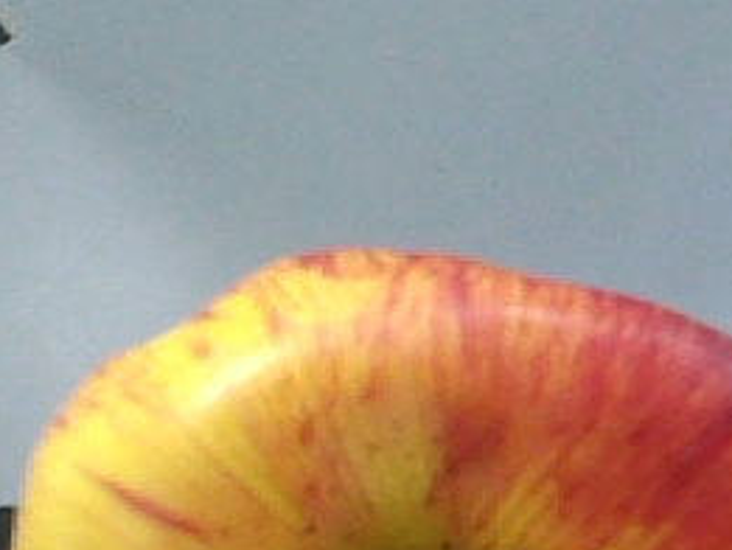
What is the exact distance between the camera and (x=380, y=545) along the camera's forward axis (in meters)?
0.09

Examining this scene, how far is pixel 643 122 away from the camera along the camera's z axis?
135.5cm

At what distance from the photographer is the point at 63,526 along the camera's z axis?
0.302ft

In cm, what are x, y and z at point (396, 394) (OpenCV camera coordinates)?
(0.2, 0.8, 9.3)

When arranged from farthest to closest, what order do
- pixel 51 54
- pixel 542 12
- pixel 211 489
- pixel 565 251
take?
pixel 51 54 > pixel 542 12 > pixel 565 251 > pixel 211 489

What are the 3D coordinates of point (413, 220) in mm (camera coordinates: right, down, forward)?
(47, -54, 1374)

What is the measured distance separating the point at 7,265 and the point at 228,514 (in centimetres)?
145.0

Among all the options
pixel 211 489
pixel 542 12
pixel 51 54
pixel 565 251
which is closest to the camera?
pixel 211 489

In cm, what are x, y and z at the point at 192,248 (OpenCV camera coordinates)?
(-17.8, -2.7, 143.4)

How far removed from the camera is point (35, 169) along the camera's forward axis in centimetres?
154.0

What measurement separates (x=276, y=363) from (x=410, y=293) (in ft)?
0.04

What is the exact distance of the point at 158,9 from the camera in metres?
1.60

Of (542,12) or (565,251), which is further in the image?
(542,12)

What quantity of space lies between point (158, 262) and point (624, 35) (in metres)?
0.53

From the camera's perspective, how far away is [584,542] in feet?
0.30

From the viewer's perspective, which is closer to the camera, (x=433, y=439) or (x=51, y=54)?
(x=433, y=439)

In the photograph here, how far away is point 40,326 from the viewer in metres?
1.45

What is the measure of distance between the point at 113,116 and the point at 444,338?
4.884 ft

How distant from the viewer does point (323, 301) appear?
3.81 inches

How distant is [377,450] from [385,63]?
1.41 meters

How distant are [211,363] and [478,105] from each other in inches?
52.80

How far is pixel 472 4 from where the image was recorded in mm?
1484
